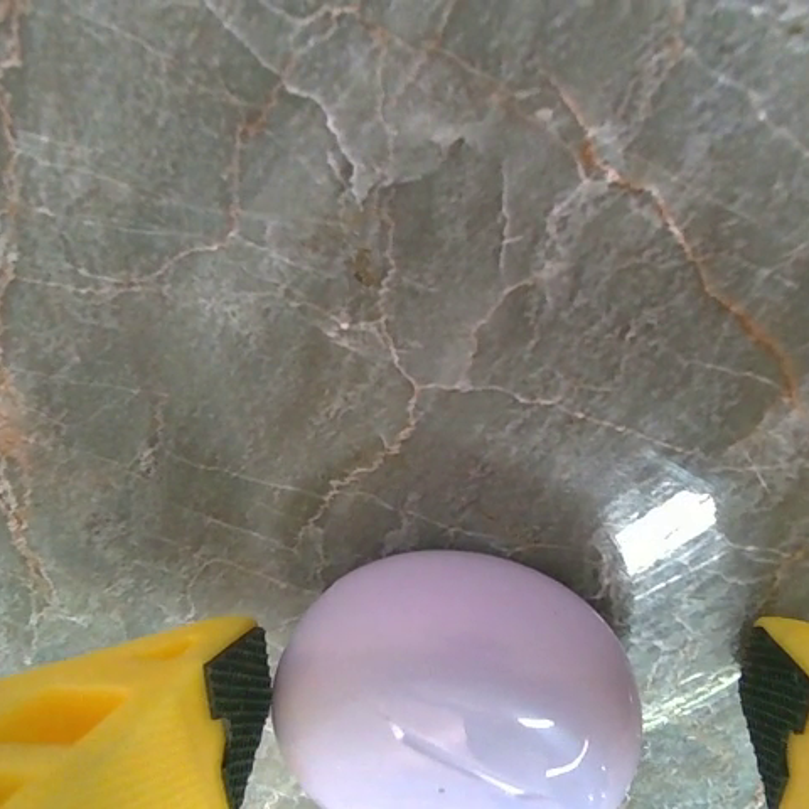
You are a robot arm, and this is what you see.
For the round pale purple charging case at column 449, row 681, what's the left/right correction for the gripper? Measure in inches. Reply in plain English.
Best guess: 0.3 inches left.
